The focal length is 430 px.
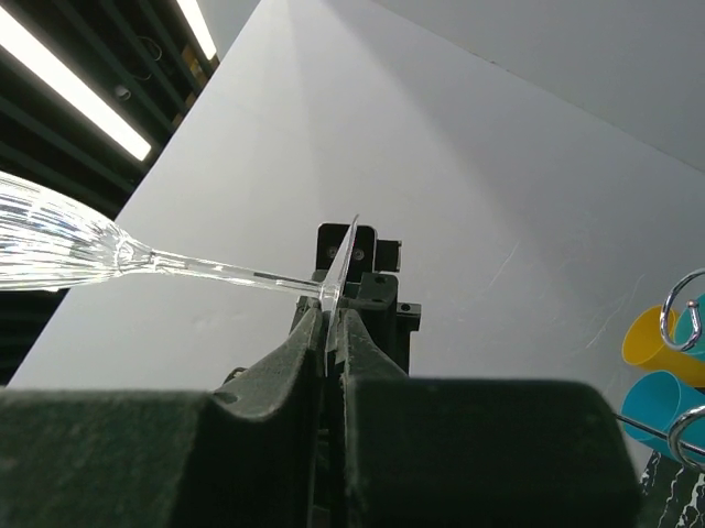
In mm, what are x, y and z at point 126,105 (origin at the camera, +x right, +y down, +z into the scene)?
(-1244, -894, 2350)

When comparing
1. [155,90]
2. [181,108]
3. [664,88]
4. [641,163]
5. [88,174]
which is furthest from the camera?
[181,108]

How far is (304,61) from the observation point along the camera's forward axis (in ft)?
2.560

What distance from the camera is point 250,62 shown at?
0.784 meters

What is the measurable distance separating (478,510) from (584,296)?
30.86 inches

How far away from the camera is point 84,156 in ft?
7.221

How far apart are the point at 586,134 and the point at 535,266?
25.5cm

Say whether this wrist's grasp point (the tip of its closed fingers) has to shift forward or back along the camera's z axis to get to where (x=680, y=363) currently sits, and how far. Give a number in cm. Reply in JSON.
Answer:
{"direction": "forward", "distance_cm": 33.5}

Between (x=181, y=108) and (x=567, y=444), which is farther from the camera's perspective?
(x=181, y=108)

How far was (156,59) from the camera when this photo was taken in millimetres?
2402

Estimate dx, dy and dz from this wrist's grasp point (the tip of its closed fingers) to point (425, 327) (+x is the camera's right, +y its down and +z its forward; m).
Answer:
(0.127, 0.081, 0.565)

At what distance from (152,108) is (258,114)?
2128 mm

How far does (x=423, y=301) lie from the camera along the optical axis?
28.32 inches

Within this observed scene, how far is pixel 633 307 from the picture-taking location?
2.338ft

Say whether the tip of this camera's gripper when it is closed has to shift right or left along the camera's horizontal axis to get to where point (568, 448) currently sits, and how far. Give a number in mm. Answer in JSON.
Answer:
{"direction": "right", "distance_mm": 24}

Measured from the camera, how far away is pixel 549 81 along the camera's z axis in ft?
2.455

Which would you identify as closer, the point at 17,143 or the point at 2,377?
the point at 17,143

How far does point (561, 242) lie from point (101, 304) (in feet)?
2.582

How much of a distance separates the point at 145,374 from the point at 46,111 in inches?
71.33

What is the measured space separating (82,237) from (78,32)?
223.9 cm

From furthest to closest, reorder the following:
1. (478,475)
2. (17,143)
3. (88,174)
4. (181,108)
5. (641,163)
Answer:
1. (181,108)
2. (88,174)
3. (17,143)
4. (641,163)
5. (478,475)

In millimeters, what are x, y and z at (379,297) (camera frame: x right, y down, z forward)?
(14, 16, 237)

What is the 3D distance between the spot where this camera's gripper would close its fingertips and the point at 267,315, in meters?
0.593

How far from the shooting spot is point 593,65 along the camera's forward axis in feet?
2.215

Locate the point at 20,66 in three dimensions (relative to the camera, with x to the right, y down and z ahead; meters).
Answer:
(-1.320, -0.800, 1.701)

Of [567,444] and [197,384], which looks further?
[197,384]

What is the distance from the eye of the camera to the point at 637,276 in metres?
0.719
